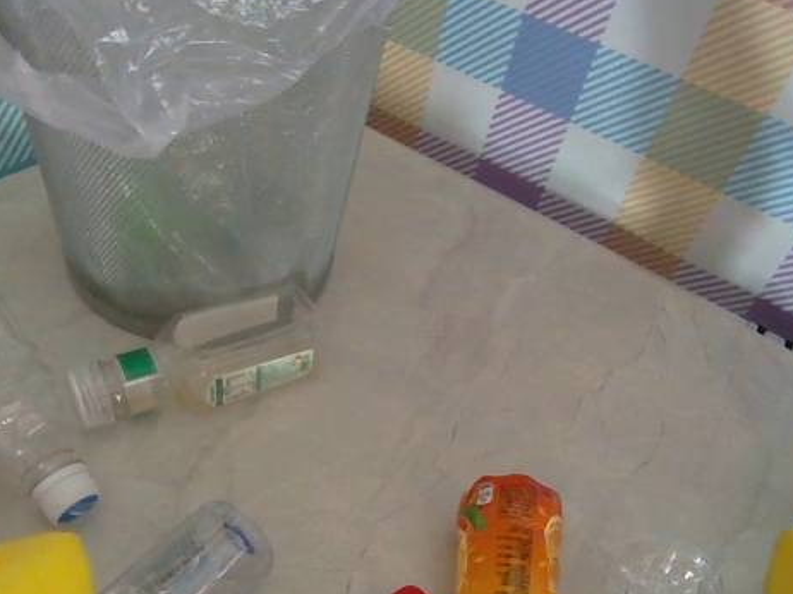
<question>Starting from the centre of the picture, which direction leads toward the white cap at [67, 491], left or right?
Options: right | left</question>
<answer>left</answer>
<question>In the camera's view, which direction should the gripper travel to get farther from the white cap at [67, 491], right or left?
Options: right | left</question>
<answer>right</answer>
